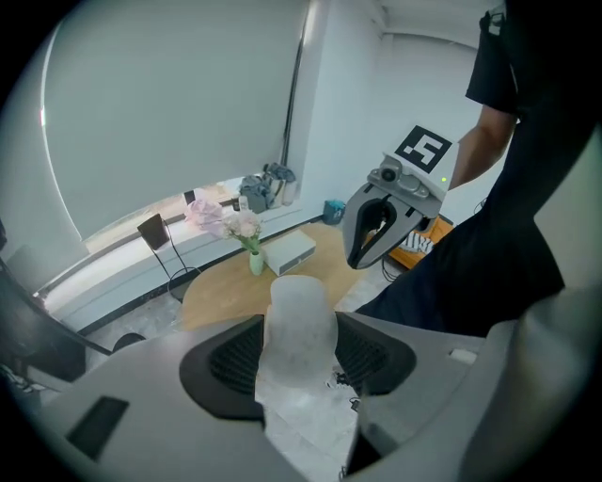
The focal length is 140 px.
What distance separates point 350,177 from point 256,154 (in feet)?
4.444

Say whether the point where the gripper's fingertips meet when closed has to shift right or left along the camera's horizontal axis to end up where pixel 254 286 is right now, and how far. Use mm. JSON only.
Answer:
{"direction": "left", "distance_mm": 203}

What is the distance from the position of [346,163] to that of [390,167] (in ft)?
5.895

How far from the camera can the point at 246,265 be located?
2.171 ft

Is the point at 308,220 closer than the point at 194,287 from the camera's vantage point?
No

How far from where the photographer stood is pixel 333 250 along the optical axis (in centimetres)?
82.2

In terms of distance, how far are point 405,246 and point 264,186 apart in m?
1.368

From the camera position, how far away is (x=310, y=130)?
3.309ft

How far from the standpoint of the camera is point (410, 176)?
0.135 meters

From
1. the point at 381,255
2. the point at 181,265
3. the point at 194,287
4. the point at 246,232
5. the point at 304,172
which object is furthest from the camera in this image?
the point at 304,172

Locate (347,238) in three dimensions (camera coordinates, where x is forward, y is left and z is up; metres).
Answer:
(0.177, -0.062, 0.005)

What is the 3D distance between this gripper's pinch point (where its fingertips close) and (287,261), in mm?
516

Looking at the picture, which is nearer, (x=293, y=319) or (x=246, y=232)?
(x=293, y=319)

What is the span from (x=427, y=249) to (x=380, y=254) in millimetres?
1494

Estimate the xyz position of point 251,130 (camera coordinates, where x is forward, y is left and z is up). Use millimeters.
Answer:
(922, 378, 890)

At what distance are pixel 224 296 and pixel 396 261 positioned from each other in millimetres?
1714

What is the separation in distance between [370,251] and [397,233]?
3.8 centimetres

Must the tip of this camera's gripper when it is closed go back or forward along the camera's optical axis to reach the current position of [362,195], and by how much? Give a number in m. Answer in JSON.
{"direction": "forward", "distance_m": 0.072}

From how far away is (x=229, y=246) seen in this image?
1127 millimetres

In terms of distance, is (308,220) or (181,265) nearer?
(181,265)

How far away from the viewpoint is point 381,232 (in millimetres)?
156

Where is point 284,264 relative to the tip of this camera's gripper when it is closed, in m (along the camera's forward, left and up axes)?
(0.505, 0.073, -0.041)

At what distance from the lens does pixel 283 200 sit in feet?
4.213

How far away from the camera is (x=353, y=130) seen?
4.369 ft

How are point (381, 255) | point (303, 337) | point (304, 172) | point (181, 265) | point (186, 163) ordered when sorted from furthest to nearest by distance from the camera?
1. point (304, 172)
2. point (181, 265)
3. point (186, 163)
4. point (381, 255)
5. point (303, 337)

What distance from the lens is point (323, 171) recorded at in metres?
1.413

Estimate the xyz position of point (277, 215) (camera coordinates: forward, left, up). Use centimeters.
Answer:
(132.5, 20.4, 26.2)
